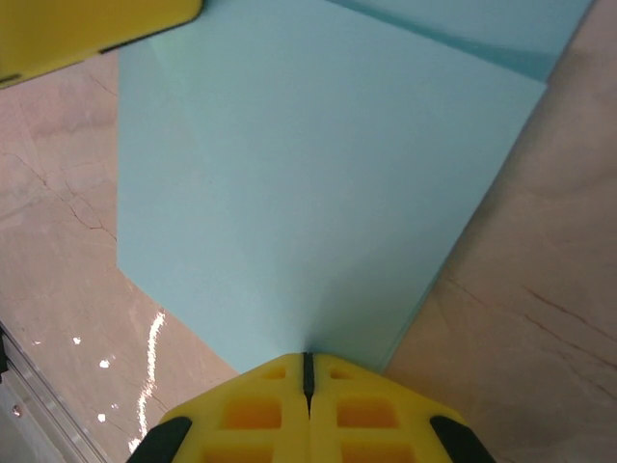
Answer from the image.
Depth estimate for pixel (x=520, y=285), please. 61 mm
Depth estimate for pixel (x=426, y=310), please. 72 mm
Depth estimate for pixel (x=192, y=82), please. 88 mm
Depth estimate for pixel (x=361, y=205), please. 73 mm
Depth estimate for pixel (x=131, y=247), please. 128 mm
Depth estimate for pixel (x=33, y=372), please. 249 mm
